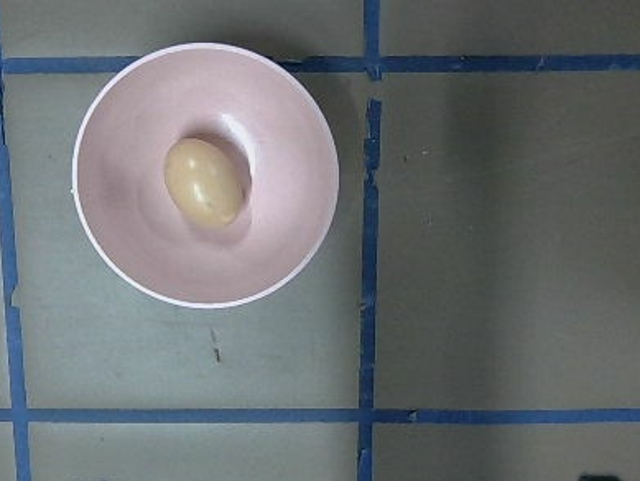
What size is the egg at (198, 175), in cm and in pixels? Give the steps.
True span ≈ 5.9 cm
Endpoints: (181, 140), (224, 227)
Span in the image = √((224 − 181)² + (227 − 140)²) = 97 px
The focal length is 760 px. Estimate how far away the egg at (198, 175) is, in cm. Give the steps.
Depth = focal length × true span / span in the image = 760 × 5.9 / 97 = 46.2 cm
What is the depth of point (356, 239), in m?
0.502
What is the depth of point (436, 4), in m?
0.471
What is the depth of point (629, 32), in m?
0.473
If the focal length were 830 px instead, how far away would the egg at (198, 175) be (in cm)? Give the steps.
Depth = focal length × true span / span in the image = 830 × 5.9 / 97 = 50.5 cm
